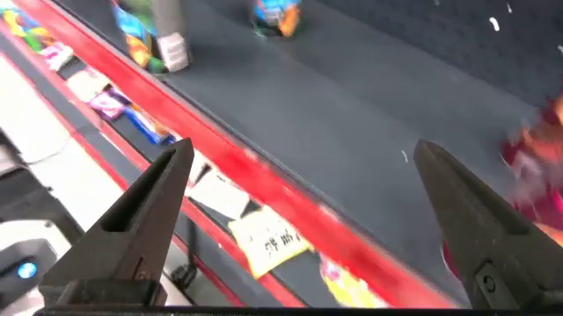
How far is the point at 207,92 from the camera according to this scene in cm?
31.5

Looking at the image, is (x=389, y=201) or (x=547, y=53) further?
(x=547, y=53)

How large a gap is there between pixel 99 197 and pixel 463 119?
1270mm

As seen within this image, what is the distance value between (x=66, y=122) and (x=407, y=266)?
5.111 feet

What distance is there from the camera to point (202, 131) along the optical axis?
0.295 m

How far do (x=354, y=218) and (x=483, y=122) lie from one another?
0.695 feet

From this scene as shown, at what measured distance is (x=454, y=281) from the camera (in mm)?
223

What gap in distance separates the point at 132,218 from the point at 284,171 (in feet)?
0.618

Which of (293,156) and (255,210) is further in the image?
(255,210)

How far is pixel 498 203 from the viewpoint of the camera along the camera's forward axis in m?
0.085

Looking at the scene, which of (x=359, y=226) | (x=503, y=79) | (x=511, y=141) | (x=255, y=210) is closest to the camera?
(x=359, y=226)

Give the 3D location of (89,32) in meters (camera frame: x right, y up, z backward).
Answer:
(-0.231, 0.154, -0.350)

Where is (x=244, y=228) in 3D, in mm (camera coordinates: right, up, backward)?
(-79, -153, -636)

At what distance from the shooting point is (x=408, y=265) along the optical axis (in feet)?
0.743

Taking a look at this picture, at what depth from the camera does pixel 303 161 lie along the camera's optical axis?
0.273 meters

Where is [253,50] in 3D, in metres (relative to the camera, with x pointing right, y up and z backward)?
(-0.034, 0.137, -0.367)

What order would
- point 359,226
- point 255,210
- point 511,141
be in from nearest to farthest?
point 359,226 < point 511,141 < point 255,210

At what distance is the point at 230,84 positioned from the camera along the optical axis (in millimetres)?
326

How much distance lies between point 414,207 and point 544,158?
0.132 metres

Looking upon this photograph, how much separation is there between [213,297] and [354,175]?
34.66 inches

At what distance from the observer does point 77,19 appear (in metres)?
0.378

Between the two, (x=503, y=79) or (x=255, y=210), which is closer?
(x=503, y=79)

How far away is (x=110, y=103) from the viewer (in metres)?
0.826
